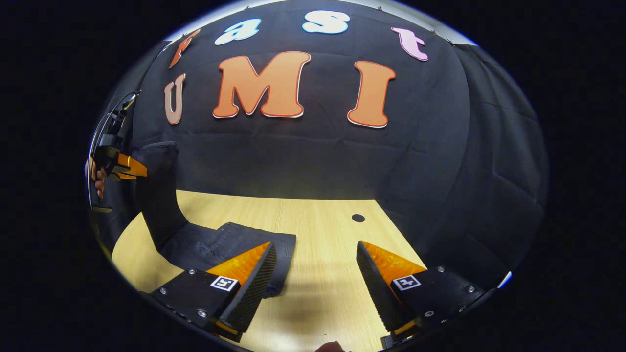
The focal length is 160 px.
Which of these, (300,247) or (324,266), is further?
(300,247)

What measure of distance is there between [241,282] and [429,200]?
82.3 centimetres

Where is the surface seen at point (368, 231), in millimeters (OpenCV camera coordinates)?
(193, 206, 498)

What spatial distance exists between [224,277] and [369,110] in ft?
1.967

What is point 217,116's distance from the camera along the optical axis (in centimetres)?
47.3

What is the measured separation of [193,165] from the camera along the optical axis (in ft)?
1.854

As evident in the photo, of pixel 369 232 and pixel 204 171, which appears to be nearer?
pixel 369 232

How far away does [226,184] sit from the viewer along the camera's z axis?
625 millimetres

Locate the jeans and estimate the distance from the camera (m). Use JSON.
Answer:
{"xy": [215, 244], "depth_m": 0.332}

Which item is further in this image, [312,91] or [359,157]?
[359,157]

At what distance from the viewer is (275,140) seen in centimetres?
53.7

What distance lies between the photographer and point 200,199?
1.947ft

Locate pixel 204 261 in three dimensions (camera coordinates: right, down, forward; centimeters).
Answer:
(-27.9, 23.5, 27.5)

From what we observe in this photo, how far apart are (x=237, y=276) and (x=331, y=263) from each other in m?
0.349

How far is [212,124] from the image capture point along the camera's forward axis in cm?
48.6

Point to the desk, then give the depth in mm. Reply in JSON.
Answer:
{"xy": [318, 220], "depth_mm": 551}

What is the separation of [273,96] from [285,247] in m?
0.533

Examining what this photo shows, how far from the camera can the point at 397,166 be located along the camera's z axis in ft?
2.032

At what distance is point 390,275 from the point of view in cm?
7.8
